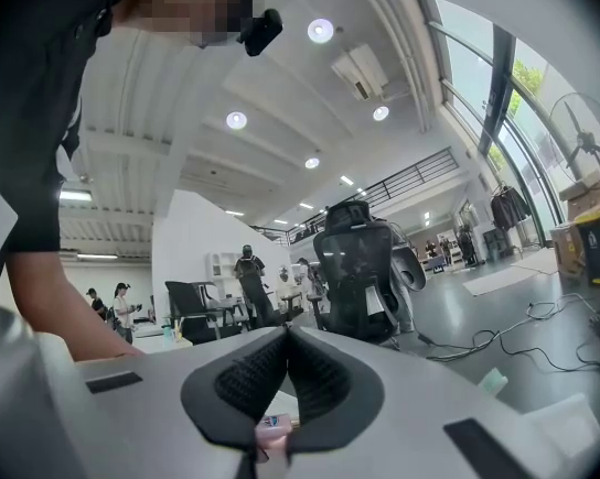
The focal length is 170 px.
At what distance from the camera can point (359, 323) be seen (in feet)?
2.942

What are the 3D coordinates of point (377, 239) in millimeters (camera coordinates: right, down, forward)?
(499, -1, 1030)

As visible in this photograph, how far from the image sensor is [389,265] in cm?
103.1

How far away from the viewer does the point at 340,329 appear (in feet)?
3.095

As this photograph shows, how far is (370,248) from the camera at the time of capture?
1021 mm

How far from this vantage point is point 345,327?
3.090ft

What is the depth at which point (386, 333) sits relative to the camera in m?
0.861

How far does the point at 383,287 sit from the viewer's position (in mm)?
1017

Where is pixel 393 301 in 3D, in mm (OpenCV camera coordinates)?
(635, 413, 1024)

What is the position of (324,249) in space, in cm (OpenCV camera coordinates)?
(15.7, 6.3, 105.1)

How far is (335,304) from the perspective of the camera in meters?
1.002

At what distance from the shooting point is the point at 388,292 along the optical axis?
1023 mm
